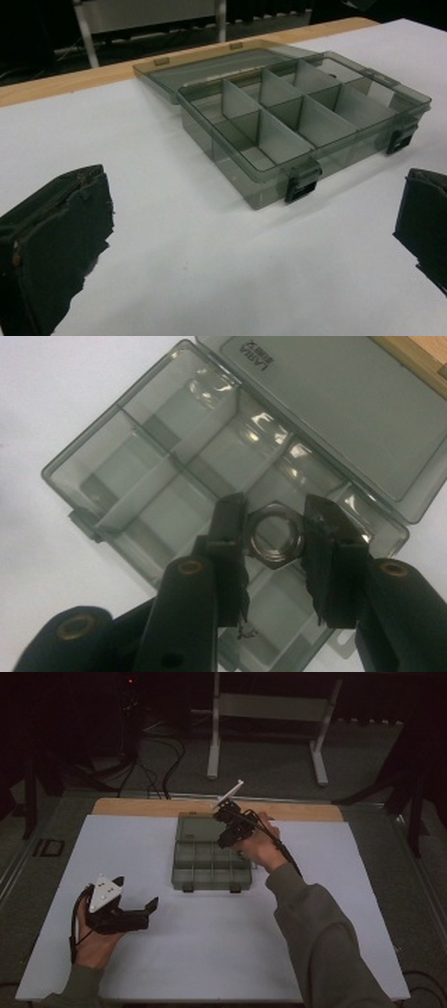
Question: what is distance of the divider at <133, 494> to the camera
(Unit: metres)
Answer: It's roughly 0.195 meters from the lens.

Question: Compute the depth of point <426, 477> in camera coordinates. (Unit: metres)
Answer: About 0.218 meters.

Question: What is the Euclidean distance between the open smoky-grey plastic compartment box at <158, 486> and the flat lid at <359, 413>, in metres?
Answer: 0.164 meters

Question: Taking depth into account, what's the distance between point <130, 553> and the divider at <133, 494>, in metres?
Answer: About 0.052 meters, straight-line.

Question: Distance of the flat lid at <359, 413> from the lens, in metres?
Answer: It's roughly 0.231 meters from the lens.

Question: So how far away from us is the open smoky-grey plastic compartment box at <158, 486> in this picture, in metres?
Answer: Roughly 0.218 meters.

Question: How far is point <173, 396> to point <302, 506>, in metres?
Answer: About 0.131 meters.

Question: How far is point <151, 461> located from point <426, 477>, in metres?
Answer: My estimate is 0.208 meters.

